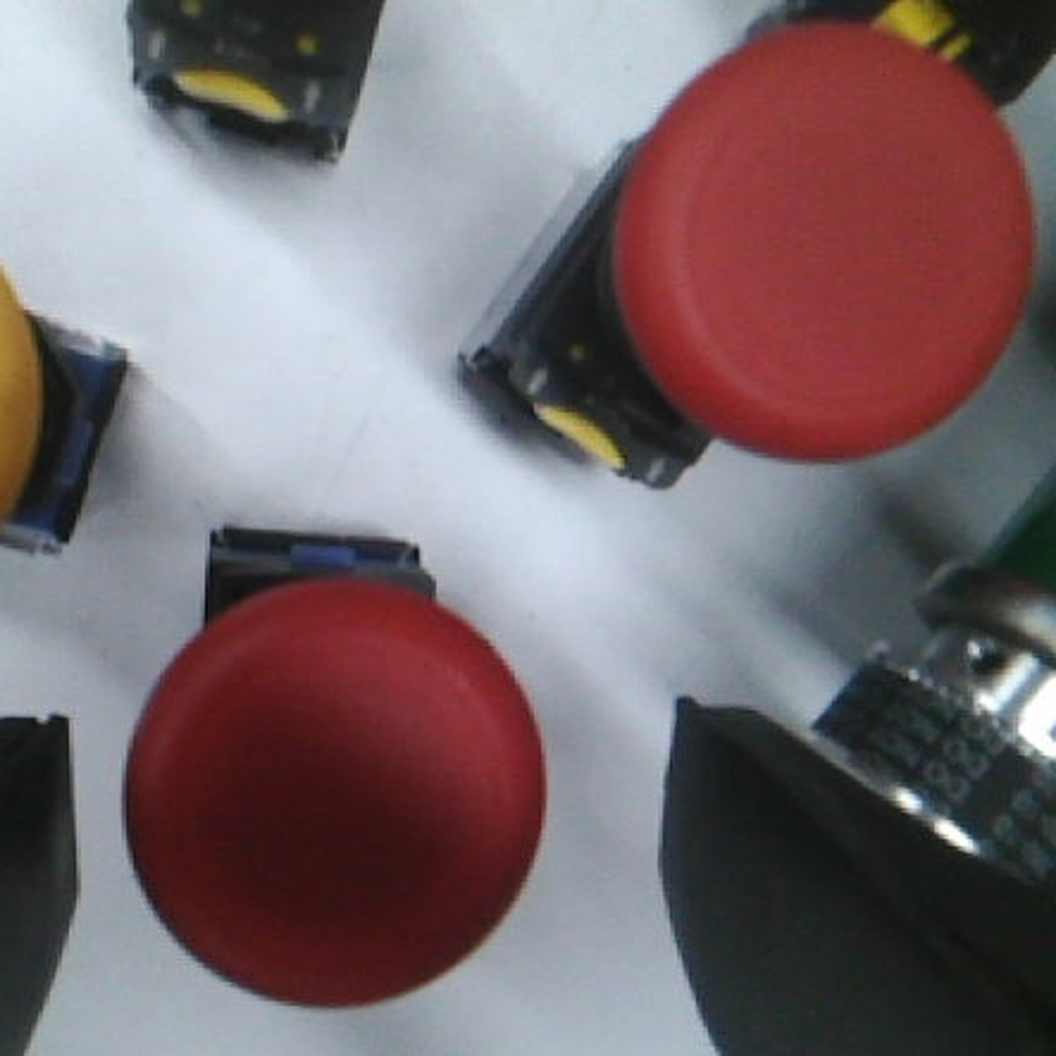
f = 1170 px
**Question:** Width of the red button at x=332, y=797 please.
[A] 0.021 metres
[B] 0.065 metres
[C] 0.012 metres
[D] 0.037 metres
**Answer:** D

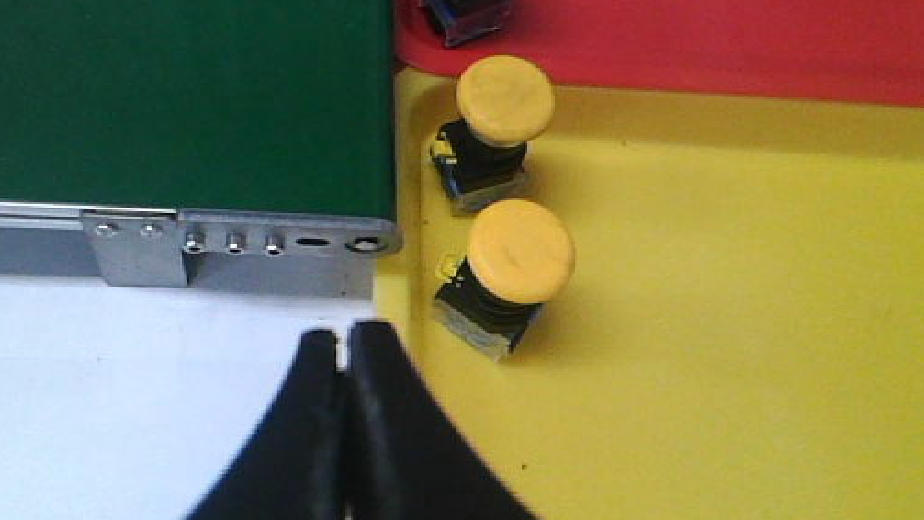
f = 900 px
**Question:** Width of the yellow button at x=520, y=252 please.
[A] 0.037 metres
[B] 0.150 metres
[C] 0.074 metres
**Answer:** A

